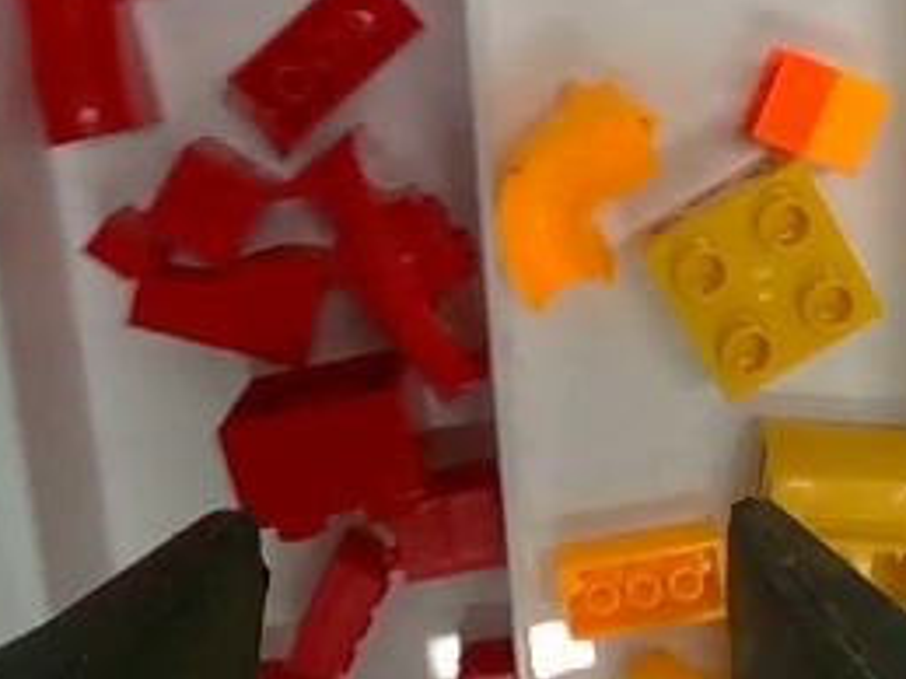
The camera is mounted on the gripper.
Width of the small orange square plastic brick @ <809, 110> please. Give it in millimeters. 21 mm
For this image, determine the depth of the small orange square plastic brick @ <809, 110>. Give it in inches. 9.2 in
